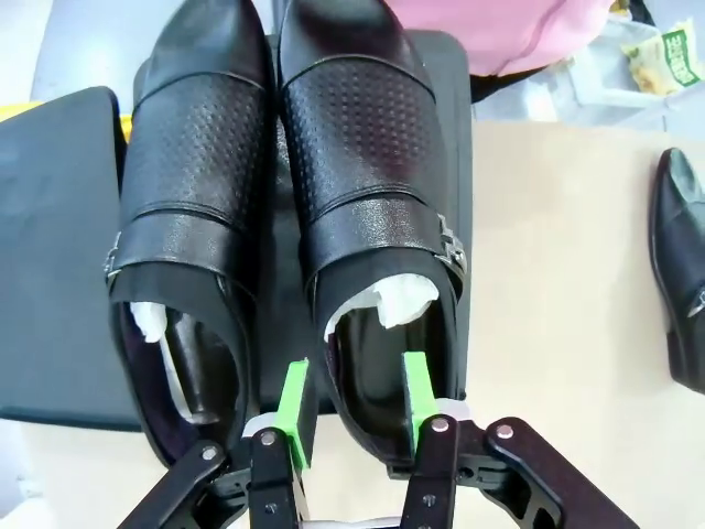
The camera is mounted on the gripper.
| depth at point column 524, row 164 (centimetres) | 34.1 |
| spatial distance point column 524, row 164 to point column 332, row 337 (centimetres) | 27.3 |
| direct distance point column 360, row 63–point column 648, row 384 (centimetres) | 43.3 |
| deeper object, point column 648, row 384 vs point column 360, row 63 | point column 648, row 384 |
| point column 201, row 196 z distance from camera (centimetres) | 16.0 |
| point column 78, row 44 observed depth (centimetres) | 116.6 |
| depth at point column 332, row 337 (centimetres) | 16.8 |
